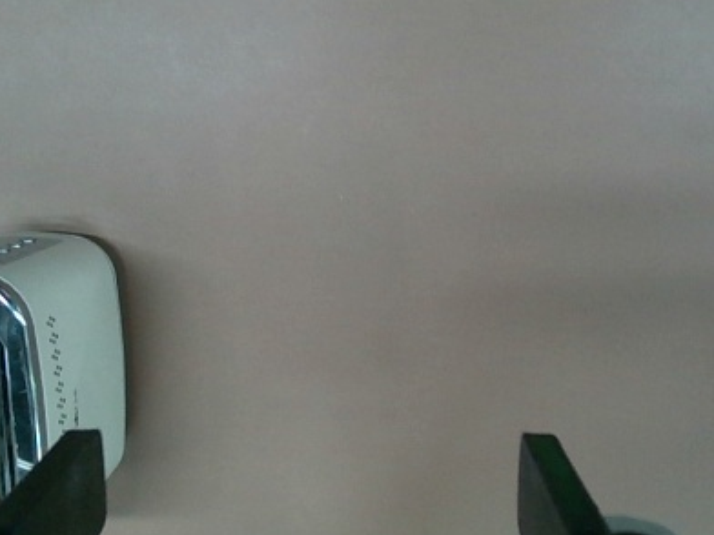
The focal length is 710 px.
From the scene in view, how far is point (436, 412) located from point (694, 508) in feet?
0.890

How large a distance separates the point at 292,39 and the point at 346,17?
53mm

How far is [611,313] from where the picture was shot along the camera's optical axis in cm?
66.8

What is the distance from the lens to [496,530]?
72.4 cm

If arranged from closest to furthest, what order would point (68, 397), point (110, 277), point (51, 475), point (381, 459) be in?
1. point (51, 475)
2. point (68, 397)
3. point (110, 277)
4. point (381, 459)

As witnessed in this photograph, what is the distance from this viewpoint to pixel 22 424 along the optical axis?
532 mm

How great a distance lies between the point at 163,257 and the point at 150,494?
248 mm

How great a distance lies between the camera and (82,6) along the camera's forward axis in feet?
2.067

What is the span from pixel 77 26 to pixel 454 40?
34.7 cm

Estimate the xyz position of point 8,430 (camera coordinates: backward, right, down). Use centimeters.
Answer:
(-53.5, -26.1, 12.1)

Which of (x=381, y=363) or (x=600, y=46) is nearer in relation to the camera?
(x=600, y=46)

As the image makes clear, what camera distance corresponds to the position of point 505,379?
0.688 meters

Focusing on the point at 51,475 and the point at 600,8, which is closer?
the point at 51,475

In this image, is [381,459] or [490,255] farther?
[381,459]

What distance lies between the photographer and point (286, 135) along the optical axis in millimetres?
646

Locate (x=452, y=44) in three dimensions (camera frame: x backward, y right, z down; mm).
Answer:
(-620, 86, -201)

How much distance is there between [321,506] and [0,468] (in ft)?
1.015

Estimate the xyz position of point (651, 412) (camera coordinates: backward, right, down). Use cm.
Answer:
(-68.8, 28.2, 13.8)

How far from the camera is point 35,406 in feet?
1.744

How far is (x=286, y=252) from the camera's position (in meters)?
0.671

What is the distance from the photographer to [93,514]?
154 mm

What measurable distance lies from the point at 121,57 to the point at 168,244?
0.592 feet

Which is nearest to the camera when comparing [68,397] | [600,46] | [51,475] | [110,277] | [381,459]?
[51,475]
